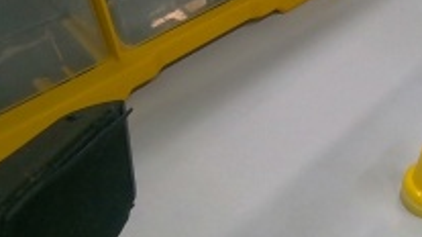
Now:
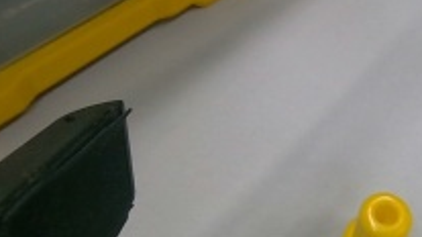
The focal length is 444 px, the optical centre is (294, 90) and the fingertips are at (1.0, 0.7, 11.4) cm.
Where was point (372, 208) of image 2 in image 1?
out of view
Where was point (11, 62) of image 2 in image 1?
[148, 39]
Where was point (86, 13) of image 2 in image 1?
[201, 8]
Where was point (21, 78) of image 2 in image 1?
[155, 52]
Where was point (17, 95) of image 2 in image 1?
[151, 64]
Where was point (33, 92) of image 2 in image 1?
[161, 64]
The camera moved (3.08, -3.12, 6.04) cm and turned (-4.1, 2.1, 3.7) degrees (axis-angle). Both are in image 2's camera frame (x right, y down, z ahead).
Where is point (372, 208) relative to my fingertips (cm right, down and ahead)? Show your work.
In image 1: out of view, so can't triangulate
Depth by eye ≈ 14.7 cm
Right of the camera = (x - centre x) · depth / focal length = (372 - 294) · 14.7 / 444 = 2.6 cm
Down from the camera = (y - centre y) · depth / focal length = (208 - 90) · 14.7 / 444 = 3.9 cm
Offset = (right, down, depth) - fingertips = (2.6, 3.9, 14.7) - (1.0, 0.7, 11.4) = (1.6, 3.2, 3.3) cm
If I closed now, would that point be between the fingertips? no
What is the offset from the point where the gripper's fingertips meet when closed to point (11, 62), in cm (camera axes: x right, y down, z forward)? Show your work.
In image 1: (148, 39)
Lens distortion: small
Corrected for the turn = (148, 39) rotated by (4.1, -2.1, -3.7) degrees = (124, 16)
Shift in x = 124 - 11 = 113 px
Pixels from centre = 124 - 294 = -170 px
Depth = (focal length · move right - pixels from centre · move ahead) / shift = (444 · 3.08 - (-170) · 6.04) / 113 = (1367.52 - (-1026.8)) / 113 = 2394.32 / 113 = 21.2 cm
Right of the camera ≈ -13.7 cm
Down from the camera ≈ -1.3 cm
Offset = (right, down, depth) - fingertips = (-13.7, -1.3, 21.2) - (1.0, 0.7, 11.4) = (-14.7, -2.0, 9.8) cm
If I closed now, would that point be between the fingertips? no
